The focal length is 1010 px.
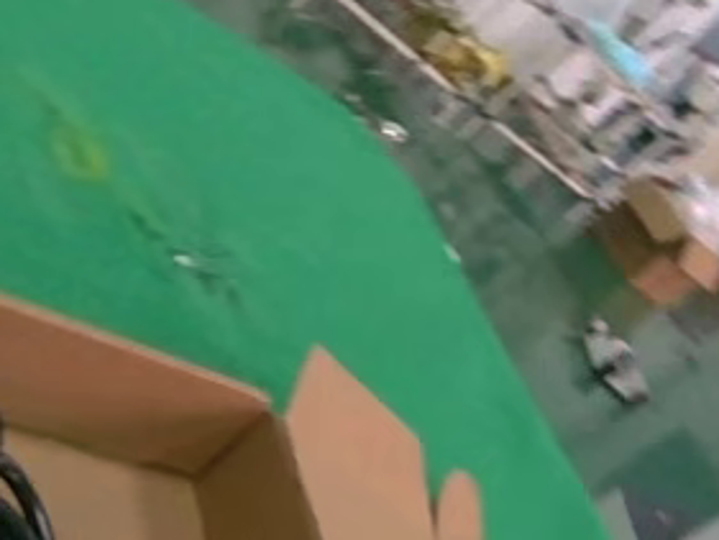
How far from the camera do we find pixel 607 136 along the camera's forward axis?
19.439ft

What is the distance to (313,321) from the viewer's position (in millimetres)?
613

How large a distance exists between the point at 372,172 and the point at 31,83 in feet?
1.250

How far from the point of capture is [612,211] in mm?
5784

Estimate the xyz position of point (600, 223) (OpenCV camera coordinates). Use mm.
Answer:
(1337, -252, 5808)

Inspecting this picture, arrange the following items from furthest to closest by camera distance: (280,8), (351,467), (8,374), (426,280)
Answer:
(280,8), (426,280), (351,467), (8,374)

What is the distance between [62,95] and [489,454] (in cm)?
35.3

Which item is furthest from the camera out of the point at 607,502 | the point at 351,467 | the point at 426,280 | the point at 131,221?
the point at 607,502

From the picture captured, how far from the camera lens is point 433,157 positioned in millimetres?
4443

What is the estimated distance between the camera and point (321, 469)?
1.345ft

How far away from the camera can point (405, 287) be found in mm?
757

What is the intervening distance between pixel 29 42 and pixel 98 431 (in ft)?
0.967

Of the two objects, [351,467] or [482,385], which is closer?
[351,467]

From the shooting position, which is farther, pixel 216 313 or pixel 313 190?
pixel 313 190

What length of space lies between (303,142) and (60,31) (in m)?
0.236

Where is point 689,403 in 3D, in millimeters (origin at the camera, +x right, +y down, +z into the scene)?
(1477, 604, 4643)

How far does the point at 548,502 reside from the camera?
2.242 feet

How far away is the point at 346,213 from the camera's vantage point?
770 millimetres

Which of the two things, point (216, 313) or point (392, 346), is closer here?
point (216, 313)

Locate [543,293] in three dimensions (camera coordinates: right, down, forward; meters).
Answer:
(0.753, 0.099, 4.244)

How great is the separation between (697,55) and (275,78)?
5734mm

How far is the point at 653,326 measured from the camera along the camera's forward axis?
517.6 cm

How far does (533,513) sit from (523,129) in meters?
5.239
